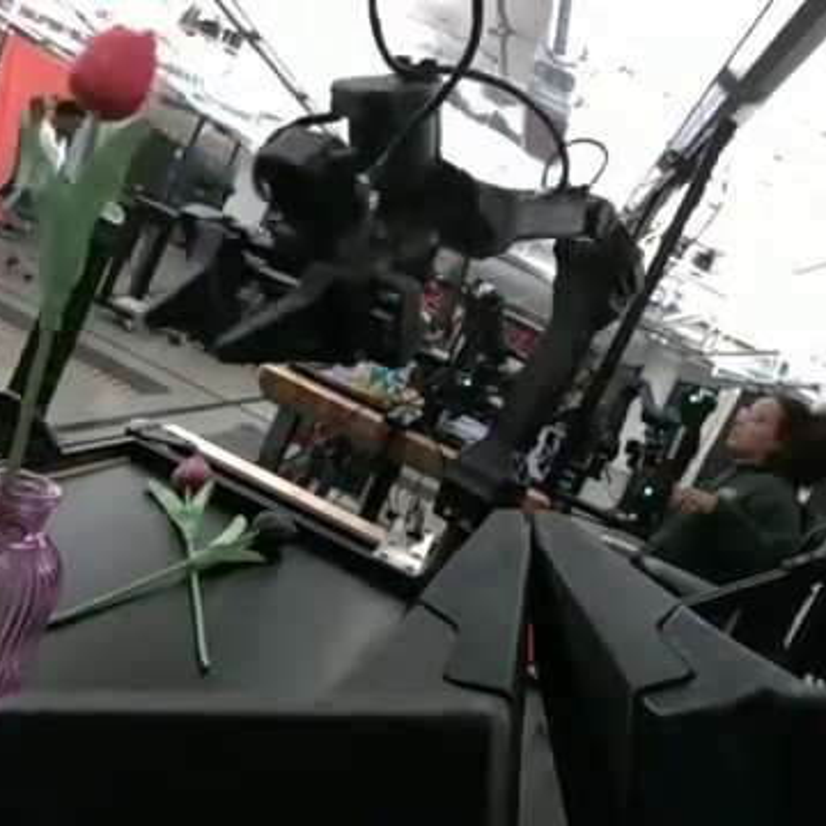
Hand cam up/down from the gripper axis for the red tulip seen at (111,79) - Up.
the red tulip seen at (111,79) offset left or right of the gripper - Left 16.9cm.
